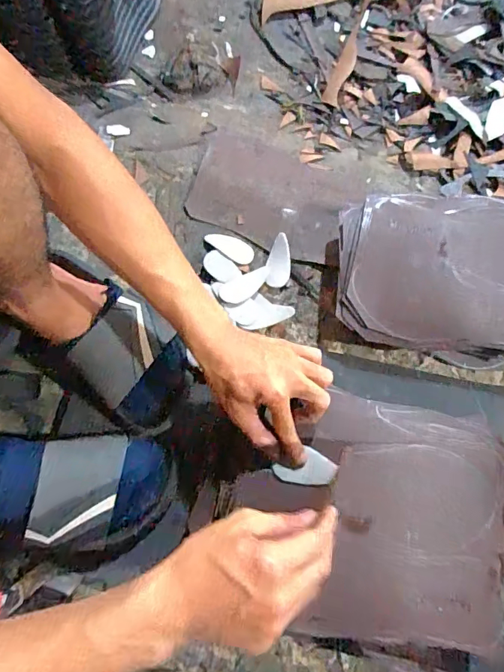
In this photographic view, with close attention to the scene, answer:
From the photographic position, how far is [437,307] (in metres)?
0.500

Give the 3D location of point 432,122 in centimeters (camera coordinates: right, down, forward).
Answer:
(28.9, -34.4, 62.9)

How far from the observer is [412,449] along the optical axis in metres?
0.464

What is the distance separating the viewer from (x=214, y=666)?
1.675ft

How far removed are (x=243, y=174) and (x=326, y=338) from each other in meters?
0.262

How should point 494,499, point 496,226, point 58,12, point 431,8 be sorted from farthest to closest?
point 431,8 → point 58,12 → point 496,226 → point 494,499

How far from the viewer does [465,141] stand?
0.605 metres

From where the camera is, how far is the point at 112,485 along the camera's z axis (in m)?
0.489

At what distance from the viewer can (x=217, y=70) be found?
2.232ft

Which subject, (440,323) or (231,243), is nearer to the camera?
(440,323)

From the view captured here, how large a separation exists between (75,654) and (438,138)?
705 millimetres

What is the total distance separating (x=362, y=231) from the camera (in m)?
0.514

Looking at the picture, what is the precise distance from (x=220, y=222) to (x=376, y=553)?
41.5 cm

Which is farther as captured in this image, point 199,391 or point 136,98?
point 136,98

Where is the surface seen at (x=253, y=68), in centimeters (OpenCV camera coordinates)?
(0.5, -46.9, 68.8)

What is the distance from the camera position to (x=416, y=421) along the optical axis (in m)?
0.476

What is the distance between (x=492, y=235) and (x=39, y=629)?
0.552 m

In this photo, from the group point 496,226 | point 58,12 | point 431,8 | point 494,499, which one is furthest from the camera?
point 431,8

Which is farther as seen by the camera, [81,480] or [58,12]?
[58,12]

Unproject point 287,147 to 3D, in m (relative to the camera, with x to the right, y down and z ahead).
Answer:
(0.058, -0.297, 0.630)

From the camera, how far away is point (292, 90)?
66.7 cm

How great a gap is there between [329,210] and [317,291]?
0.118 metres

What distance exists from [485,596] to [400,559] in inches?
3.07
